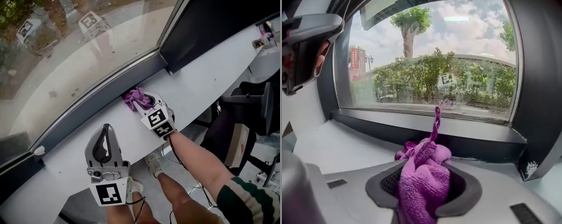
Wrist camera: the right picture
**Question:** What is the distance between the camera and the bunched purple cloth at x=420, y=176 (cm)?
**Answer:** Roughly 5.8 centimeters.

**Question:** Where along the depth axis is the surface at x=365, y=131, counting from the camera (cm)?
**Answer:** Roughly 20.2 centimeters.

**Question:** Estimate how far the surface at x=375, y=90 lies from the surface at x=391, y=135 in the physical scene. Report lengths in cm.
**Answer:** Roughly 19.6 centimeters.

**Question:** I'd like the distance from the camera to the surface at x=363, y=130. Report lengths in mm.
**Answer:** Roughly 206 millimeters.

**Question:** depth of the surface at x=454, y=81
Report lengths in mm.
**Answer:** Roughly 166 millimeters.

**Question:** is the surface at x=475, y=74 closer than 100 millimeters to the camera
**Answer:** No.

